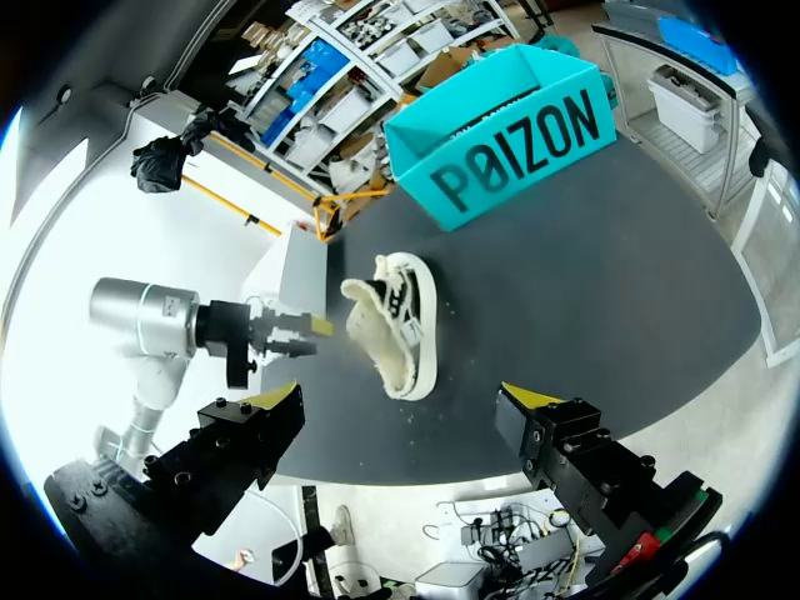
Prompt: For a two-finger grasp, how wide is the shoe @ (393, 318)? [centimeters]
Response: 14.1 cm.

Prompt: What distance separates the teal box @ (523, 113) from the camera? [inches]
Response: 11.1 in.

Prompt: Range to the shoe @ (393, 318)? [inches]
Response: 14.3 in.

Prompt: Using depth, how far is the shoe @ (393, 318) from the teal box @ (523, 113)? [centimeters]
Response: 35.7 cm.

